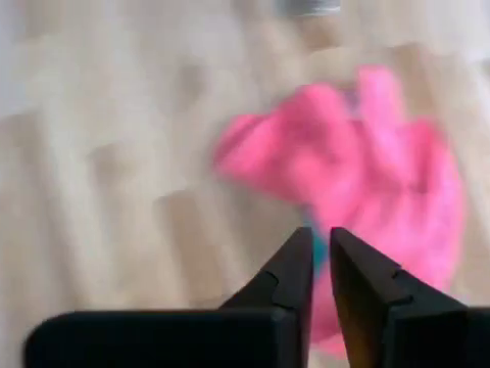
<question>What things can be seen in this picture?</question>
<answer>A black gripper, a crumpled pink cloth, a pale wood-look surface and part of a small grey object at the top edge.</answer>
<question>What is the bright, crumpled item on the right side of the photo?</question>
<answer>A pink cloth</answer>
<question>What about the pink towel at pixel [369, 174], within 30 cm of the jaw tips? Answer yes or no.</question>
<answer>Yes</answer>
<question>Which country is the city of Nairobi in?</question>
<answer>Kenya</answer>
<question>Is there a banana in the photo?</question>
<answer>No</answer>
